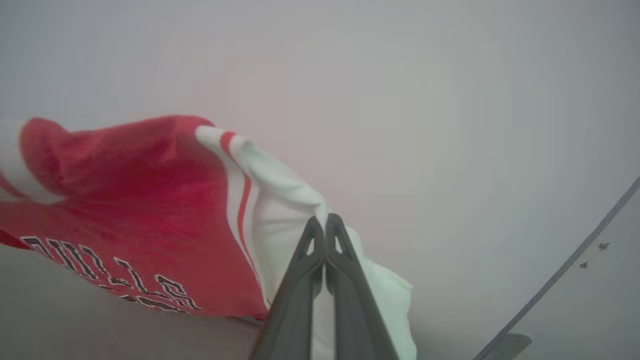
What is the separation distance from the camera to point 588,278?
0.909ft
